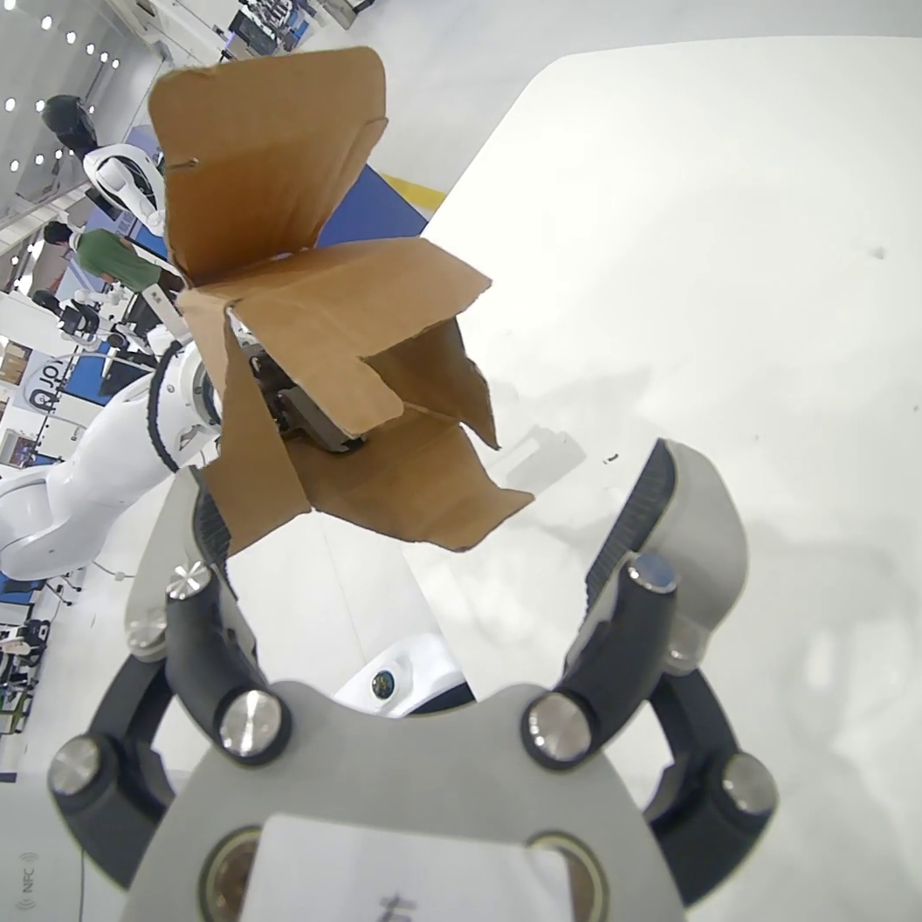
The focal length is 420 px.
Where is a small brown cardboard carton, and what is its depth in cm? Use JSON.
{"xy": [266, 145], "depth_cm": 12.8}
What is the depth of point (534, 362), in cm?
41.0
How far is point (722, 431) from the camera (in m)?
0.281
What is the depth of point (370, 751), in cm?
5.3
